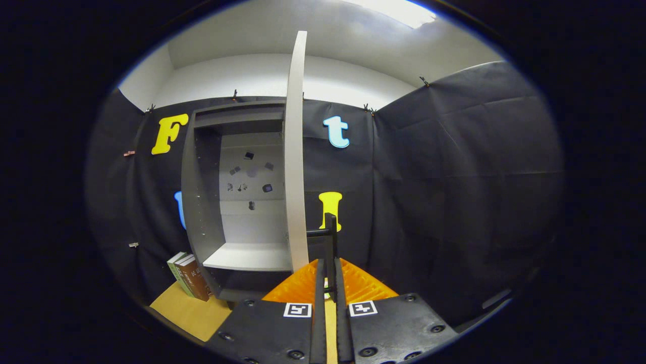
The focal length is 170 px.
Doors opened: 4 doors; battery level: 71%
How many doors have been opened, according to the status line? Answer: 4 doors have been opened.
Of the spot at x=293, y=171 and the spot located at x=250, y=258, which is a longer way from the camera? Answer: spot located at x=250, y=258
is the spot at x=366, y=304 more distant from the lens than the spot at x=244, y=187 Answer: no
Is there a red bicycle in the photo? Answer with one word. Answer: No
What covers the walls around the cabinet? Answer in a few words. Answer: Black cloth or sheeting
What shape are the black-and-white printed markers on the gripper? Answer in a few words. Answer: Square
